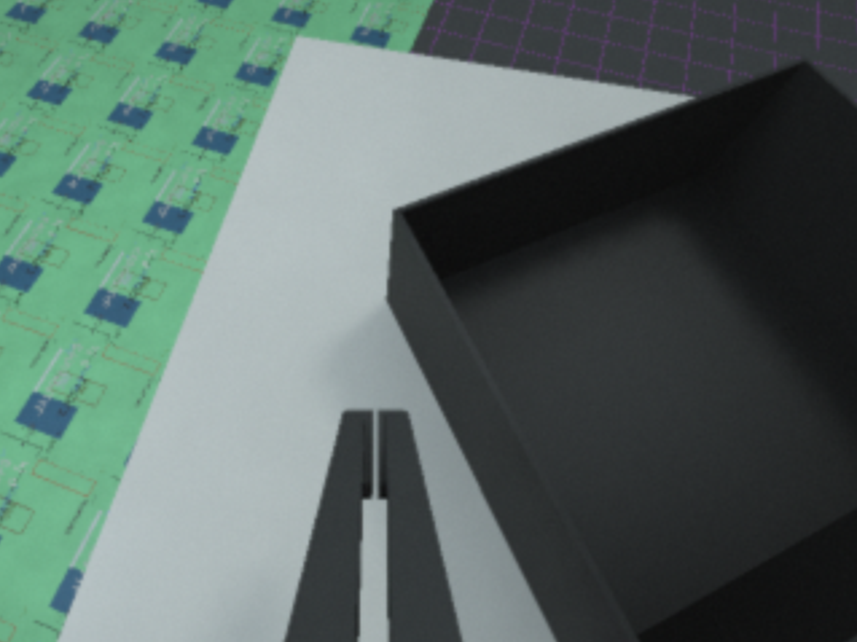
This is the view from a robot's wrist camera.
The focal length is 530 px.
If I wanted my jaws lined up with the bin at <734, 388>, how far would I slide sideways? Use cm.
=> 17.2 centimeters to the right
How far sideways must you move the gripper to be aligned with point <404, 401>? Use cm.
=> 1.3 centimeters to the right
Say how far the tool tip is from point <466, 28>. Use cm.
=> 31.6 centimeters
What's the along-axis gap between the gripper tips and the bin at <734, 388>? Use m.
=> 0.091 meters
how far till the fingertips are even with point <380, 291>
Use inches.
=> 5.2 inches
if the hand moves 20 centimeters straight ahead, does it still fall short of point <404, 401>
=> No
